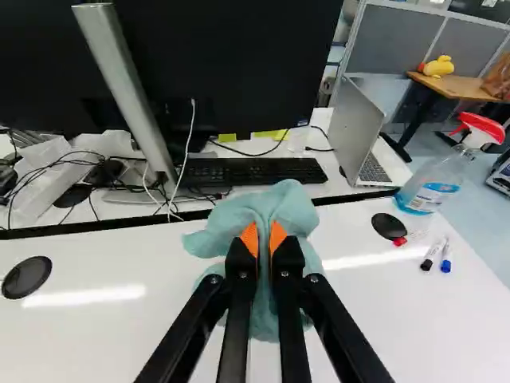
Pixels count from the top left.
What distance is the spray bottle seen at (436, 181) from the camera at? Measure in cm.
Seen from the camera, the spray bottle seen at (436, 181) lies at a depth of 45.5 centimeters.
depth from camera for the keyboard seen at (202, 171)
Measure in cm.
The camera sees the keyboard seen at (202, 171) at a depth of 54.8 centimeters.
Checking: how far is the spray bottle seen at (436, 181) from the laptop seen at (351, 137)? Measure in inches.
The actual distance between the spray bottle seen at (436, 181) and the laptop seen at (351, 137) is close to 9.4 inches.
